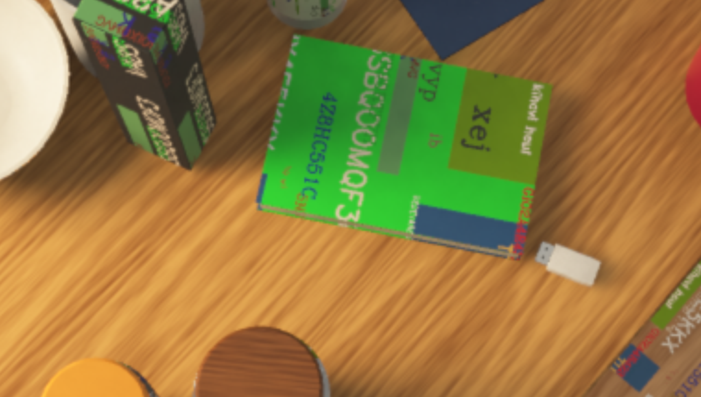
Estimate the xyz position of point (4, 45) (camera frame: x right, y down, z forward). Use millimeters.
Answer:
(-230, -101, 971)

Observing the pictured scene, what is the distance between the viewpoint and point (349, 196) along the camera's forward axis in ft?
3.055

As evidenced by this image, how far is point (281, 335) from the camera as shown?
0.778 m

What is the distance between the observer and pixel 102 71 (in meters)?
0.836

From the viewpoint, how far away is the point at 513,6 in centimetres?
98.5

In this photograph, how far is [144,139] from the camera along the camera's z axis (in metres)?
0.932

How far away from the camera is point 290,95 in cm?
95.3

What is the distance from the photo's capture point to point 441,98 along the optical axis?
951 mm

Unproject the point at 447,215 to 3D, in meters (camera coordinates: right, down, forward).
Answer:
(0.063, 0.011, 0.927)

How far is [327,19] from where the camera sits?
0.978 metres

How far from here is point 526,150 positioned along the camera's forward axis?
0.940m
